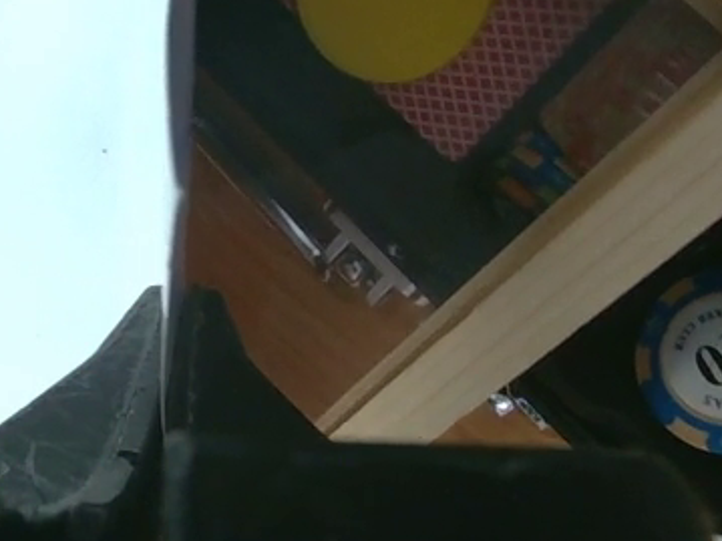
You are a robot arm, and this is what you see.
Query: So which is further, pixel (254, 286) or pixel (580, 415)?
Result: pixel (254, 286)
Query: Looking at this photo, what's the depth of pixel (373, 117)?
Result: 21.8 centimeters
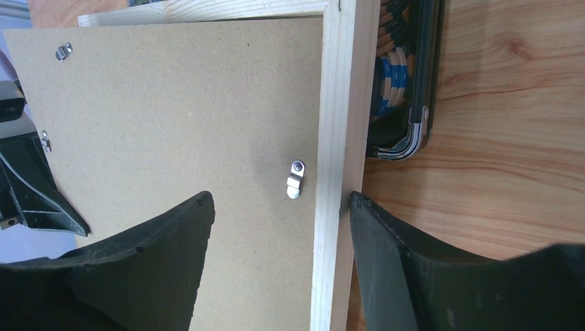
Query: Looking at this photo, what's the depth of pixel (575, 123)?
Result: 12.7 centimeters
